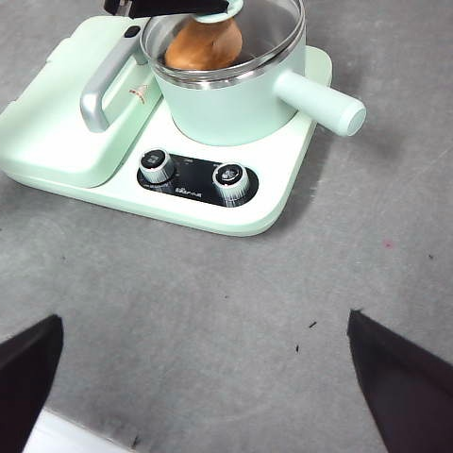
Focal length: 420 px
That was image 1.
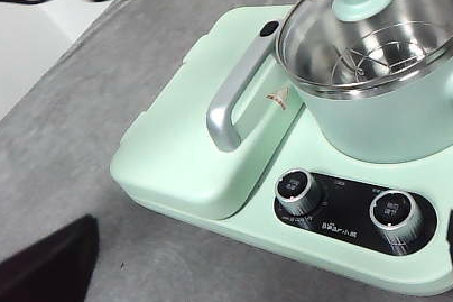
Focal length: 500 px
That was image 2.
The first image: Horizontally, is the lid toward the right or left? left
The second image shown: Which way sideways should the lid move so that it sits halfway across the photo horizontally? left
